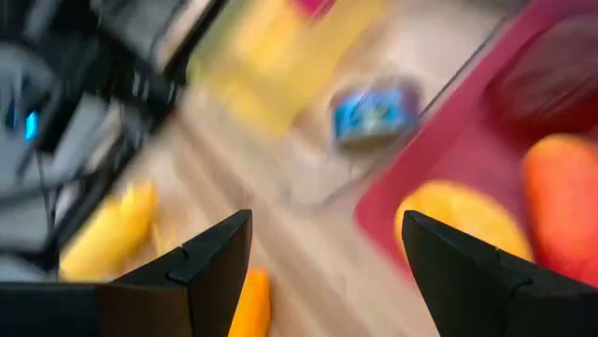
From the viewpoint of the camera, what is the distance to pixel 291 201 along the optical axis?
1.196 feet

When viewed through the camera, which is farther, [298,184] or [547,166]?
[298,184]

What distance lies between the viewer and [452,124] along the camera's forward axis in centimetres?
26.0

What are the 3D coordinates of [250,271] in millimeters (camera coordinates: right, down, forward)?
(-54, 113, 338)

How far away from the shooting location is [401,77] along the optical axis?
335mm

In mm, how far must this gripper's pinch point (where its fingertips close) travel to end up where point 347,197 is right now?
223

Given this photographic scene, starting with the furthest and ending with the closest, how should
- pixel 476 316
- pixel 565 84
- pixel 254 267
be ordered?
pixel 254 267 > pixel 565 84 > pixel 476 316

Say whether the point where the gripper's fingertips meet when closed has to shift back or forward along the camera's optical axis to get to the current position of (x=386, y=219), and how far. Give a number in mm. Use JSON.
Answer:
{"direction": "forward", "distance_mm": 149}

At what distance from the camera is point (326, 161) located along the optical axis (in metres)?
0.355

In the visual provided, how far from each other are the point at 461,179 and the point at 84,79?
1.701 feet

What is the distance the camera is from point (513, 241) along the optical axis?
0.673 ft

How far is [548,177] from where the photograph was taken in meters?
0.198

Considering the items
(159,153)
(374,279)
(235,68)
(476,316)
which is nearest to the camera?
(476,316)

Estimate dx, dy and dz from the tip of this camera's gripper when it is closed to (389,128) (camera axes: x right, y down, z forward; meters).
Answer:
(0.064, -0.052, 0.141)

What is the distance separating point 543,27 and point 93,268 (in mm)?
605

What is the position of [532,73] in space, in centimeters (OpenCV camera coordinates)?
(16.2, -6.7, 20.9)

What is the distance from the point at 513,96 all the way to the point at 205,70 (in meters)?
0.394

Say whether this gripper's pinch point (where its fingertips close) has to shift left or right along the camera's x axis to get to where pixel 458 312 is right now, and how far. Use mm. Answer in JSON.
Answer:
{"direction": "right", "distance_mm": 29}

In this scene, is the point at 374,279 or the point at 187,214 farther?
the point at 187,214

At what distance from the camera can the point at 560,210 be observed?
0.620 ft

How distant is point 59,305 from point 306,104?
37.5cm

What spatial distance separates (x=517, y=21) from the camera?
8.89 inches

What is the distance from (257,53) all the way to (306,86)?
0.470 ft

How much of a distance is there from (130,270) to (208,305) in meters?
0.501

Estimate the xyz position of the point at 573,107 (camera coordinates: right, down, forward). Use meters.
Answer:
(0.182, -0.041, 0.200)

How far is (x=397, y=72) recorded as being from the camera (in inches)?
13.33

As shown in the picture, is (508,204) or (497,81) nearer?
(497,81)
